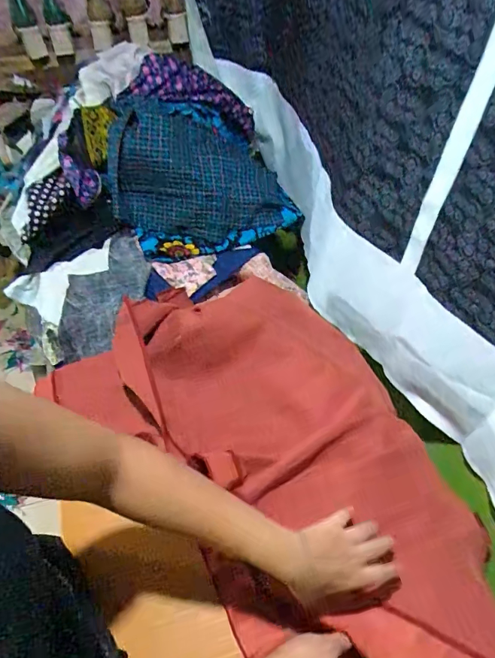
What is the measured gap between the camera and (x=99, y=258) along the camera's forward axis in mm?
1003

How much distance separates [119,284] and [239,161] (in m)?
0.39

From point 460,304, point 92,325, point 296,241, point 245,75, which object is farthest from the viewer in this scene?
point 245,75

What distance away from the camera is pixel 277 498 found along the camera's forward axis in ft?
1.80

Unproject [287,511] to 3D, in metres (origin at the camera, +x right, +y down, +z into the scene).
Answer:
(0.054, 0.243, 0.539)

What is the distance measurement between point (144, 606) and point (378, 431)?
0.38 m

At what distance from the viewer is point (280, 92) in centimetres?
124.1

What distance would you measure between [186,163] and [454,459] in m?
0.82

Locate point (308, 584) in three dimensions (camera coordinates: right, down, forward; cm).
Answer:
(6.0, 25.2, 39.1)

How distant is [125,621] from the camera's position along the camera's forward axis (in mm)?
471

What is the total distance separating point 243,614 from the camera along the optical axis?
18.97 inches

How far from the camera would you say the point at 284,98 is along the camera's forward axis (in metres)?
1.25

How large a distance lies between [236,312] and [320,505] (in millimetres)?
330

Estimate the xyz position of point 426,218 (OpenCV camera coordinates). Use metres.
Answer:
(0.259, -0.156, 0.636)

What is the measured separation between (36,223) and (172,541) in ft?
2.73

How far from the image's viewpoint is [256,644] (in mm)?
461

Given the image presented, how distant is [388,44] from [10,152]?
1118 millimetres

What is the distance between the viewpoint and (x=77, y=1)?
51.24 inches

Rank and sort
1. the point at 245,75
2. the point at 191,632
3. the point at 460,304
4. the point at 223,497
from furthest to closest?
the point at 245,75 → the point at 460,304 → the point at 191,632 → the point at 223,497

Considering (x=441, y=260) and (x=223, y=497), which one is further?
(x=441, y=260)

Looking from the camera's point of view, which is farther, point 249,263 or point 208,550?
point 249,263

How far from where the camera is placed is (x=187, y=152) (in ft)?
3.13

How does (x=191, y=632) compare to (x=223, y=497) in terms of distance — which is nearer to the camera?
(x=223, y=497)
